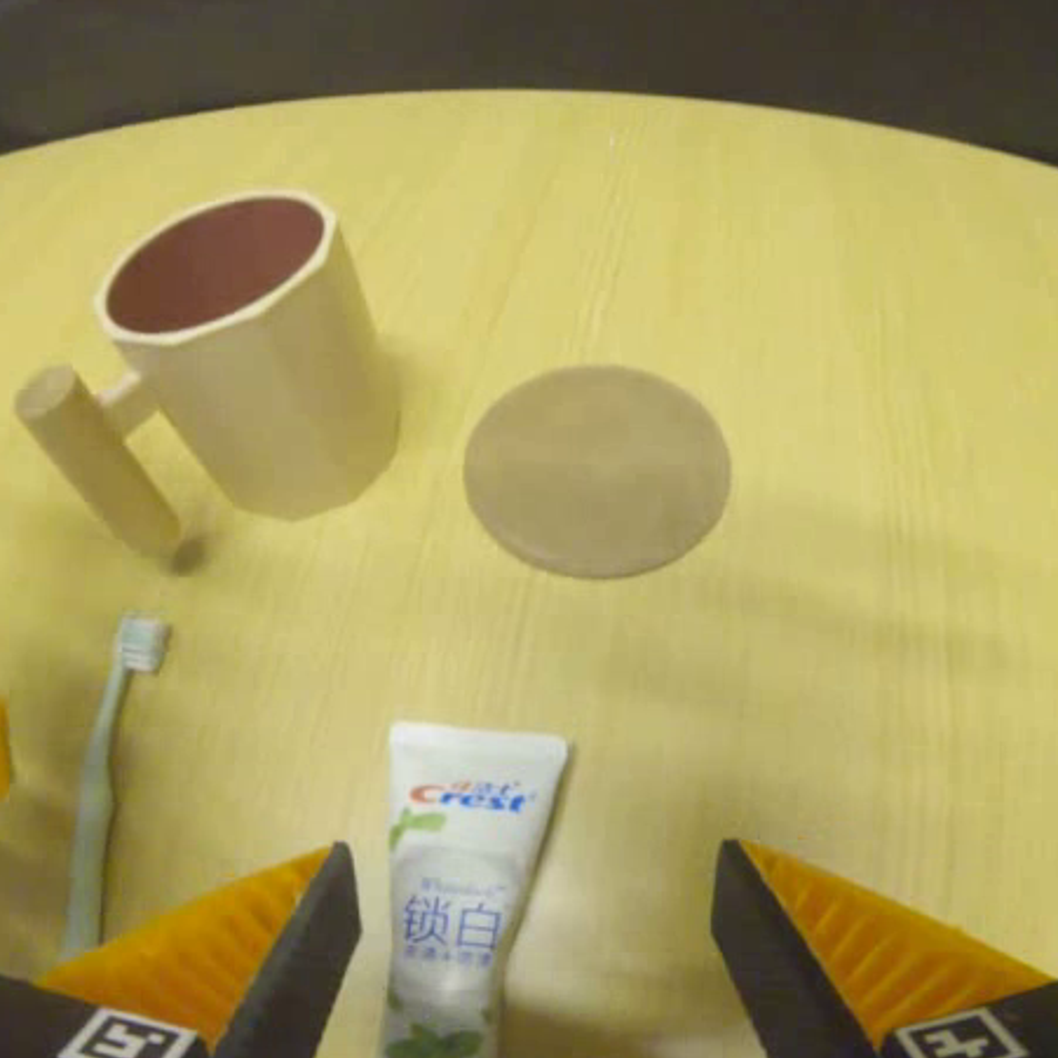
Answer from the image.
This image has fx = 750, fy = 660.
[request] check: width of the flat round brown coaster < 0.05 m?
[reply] no
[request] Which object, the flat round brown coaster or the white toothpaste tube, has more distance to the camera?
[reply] flat round brown coaster
